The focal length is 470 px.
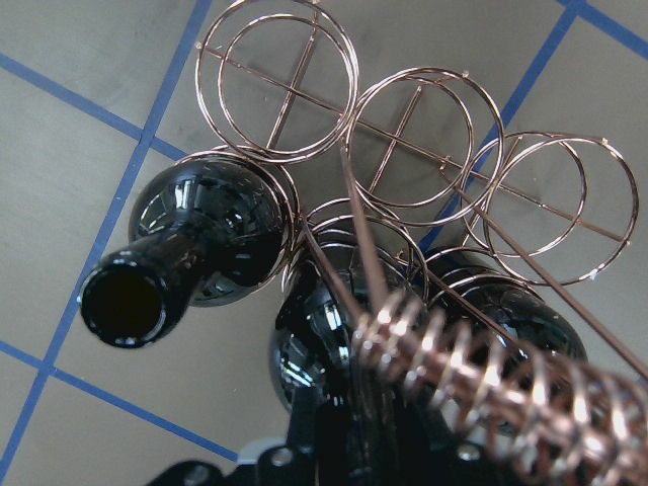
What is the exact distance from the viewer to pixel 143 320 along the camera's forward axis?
15.6 centimetres

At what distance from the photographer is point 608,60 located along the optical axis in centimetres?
34.4

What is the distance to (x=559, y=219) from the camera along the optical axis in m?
0.38

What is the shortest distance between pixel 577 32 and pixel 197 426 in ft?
1.52

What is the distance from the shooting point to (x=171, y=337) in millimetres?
420

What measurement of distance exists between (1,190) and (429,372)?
1.345ft

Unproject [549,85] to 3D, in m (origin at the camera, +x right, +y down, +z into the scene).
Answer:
(0.165, -0.116, 0.350)

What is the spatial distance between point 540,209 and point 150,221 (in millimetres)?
299

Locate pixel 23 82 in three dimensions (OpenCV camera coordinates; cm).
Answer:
(-23.8, -12.2, 36.1)

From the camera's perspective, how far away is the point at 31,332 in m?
0.42

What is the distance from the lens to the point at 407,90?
35.5cm

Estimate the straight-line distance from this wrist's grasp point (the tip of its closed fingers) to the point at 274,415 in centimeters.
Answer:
30.4

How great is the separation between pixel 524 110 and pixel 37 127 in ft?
1.25

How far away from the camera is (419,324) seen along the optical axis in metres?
0.13

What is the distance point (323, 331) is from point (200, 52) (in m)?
0.27

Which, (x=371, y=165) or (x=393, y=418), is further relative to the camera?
(x=371, y=165)

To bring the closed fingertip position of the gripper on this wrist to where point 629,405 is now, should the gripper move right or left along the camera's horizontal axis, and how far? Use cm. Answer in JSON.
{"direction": "right", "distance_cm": 5.8}

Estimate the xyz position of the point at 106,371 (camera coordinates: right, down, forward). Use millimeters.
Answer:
(-206, 121, 431)

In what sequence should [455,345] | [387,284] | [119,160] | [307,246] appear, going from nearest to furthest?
[455,345]
[387,284]
[307,246]
[119,160]

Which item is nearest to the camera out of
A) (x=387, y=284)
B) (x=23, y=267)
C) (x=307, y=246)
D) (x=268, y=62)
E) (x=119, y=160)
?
(x=387, y=284)

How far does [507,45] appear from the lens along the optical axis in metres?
0.34

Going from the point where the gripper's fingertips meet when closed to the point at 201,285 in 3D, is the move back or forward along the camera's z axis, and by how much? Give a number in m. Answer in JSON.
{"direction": "forward", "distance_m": 0.034}

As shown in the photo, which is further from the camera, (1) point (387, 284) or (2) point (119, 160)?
(2) point (119, 160)

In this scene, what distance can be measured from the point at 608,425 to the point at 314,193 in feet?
0.96

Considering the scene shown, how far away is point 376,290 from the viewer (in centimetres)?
14.0

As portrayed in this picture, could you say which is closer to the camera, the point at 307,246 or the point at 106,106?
the point at 307,246

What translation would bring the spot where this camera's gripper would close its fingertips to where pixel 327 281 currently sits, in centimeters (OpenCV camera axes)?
(-1.2, -4.3, 2.8)
